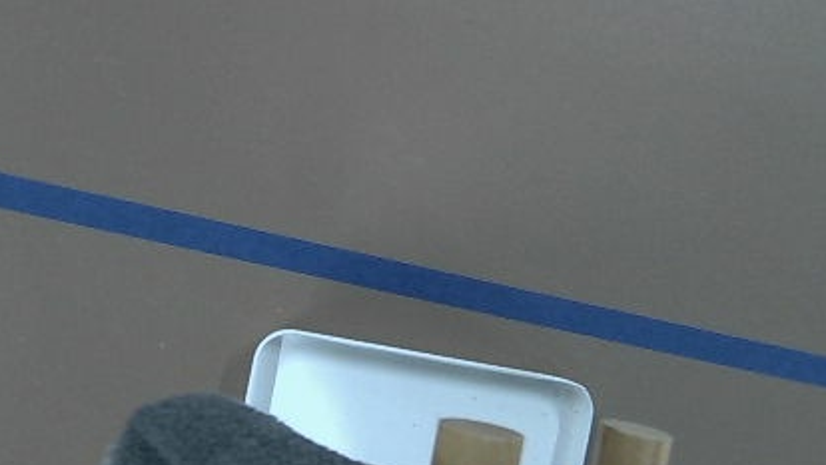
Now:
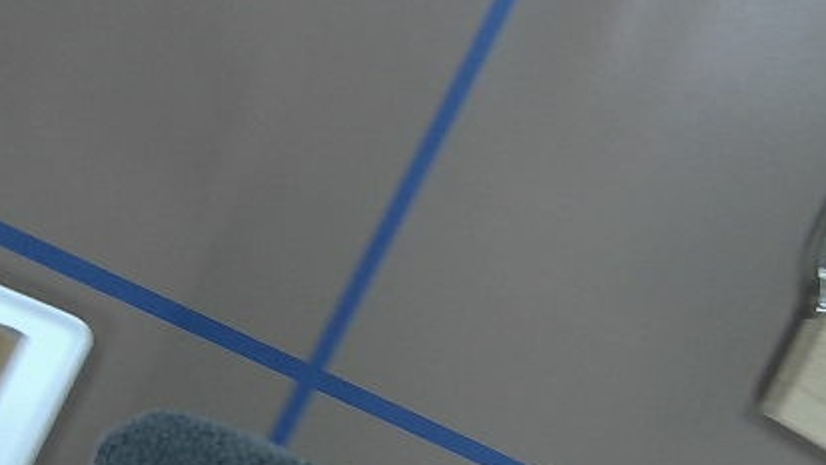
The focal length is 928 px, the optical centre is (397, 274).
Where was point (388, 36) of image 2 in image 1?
out of view
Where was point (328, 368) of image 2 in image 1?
out of view
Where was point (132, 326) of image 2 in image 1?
[630, 371]
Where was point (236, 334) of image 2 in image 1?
[768, 348]
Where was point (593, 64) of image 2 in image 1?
out of view
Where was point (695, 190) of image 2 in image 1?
out of view
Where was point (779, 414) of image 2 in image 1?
out of view
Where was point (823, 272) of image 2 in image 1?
out of view
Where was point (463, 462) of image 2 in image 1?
out of view
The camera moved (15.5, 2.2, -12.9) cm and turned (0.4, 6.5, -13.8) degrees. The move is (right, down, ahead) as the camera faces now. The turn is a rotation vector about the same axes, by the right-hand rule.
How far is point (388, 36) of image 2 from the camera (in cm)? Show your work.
Match in image 1: out of view, so can't triangulate
Depth by eye ≈ 45.1 cm
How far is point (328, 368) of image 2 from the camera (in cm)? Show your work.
Match in image 1: out of view, so can't triangulate
Depth by eye ≈ 45.8 cm
